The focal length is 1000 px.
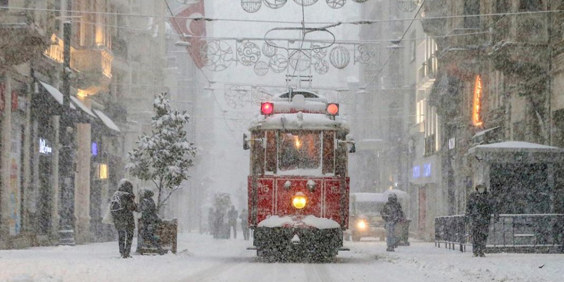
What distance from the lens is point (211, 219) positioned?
183ft

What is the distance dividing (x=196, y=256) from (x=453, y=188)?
2671 cm

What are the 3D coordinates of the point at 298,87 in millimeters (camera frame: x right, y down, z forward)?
(550, -1793, 33824)

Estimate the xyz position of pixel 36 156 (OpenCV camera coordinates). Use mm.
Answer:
(-8077, 519, 32783)

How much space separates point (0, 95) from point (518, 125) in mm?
16384

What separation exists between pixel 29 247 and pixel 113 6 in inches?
741

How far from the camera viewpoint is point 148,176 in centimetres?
3445

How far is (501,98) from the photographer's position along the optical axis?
3497 cm

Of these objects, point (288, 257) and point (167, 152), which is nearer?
point (288, 257)

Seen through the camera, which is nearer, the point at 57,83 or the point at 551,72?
the point at 551,72

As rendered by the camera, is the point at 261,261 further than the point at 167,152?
No

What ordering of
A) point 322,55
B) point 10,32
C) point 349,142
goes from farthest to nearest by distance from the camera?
1. point 322,55
2. point 10,32
3. point 349,142

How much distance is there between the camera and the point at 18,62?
2872 centimetres

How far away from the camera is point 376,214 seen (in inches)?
1828

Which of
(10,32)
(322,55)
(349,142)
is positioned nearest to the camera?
(349,142)

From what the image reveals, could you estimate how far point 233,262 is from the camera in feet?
69.7

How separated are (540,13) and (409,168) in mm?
39843

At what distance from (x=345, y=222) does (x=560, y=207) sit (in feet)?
29.2

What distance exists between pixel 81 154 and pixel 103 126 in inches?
73.0

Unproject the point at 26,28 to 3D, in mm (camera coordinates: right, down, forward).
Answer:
(-6798, -2994, 26497)

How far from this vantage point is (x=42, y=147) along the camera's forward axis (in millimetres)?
33563

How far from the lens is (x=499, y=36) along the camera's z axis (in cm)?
3127

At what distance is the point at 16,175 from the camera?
30704 millimetres
